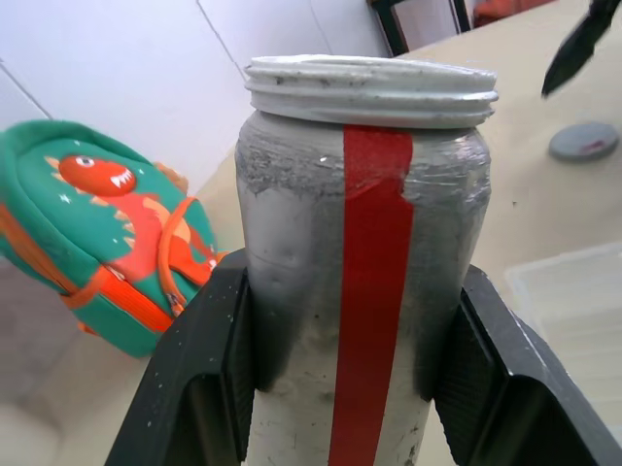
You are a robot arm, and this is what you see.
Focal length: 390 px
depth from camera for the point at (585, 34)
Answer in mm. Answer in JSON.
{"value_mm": 310}
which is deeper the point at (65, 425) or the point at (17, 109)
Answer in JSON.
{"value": "point at (17, 109)"}
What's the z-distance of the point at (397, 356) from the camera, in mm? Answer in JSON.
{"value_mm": 67}
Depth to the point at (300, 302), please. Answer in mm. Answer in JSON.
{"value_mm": 63}
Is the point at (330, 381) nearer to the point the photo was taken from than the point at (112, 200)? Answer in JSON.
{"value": true}
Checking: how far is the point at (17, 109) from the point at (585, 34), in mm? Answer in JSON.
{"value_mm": 681}
